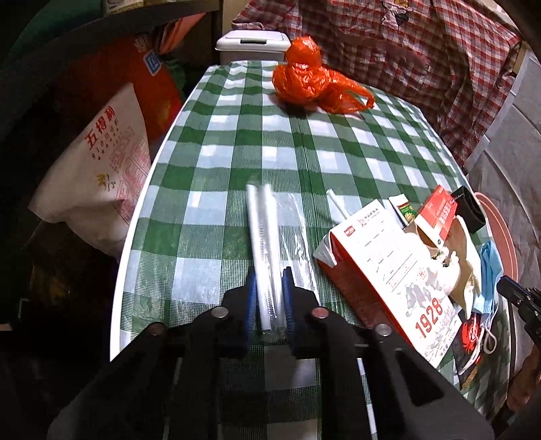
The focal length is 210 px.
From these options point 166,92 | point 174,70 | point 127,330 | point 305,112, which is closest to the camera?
point 127,330

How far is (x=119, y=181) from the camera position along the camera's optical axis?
0.748ft

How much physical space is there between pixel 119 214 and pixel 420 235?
13.49 inches

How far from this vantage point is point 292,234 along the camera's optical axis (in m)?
0.151

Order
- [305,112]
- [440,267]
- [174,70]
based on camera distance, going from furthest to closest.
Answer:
1. [174,70]
2. [305,112]
3. [440,267]

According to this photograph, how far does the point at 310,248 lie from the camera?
0.147 metres

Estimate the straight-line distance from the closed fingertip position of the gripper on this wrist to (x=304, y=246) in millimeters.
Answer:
34

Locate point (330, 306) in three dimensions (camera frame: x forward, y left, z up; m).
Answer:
(0.127, -0.040, -0.058)

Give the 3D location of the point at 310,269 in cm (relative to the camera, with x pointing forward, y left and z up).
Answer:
(13.9, -2.7, -3.4)

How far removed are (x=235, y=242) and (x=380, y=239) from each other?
0.316 feet

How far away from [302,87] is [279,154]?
89 millimetres

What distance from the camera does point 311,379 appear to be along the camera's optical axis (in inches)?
3.96

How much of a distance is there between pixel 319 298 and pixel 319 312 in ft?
0.178

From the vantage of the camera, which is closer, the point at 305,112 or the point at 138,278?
the point at 138,278

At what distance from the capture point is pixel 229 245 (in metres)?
0.141

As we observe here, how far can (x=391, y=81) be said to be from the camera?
0.477m

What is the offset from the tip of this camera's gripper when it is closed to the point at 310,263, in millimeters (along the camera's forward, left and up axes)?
(11, -27, 5)

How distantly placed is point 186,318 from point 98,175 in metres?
0.214

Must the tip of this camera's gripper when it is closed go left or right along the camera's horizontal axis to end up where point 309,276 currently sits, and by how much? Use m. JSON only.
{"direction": "right", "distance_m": 0.026}

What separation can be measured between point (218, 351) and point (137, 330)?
3.35 inches

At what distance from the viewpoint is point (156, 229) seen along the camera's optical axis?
0.138m

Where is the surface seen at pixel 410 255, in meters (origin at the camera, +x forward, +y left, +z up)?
(0.109, -0.089, -0.022)

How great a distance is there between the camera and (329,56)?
538 mm

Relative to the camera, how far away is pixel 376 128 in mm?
249

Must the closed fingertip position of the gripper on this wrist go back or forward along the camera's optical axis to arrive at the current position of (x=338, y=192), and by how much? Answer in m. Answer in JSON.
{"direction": "forward", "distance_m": 0.046}

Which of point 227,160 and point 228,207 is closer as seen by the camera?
point 228,207

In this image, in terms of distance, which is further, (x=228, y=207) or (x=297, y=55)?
(x=297, y=55)
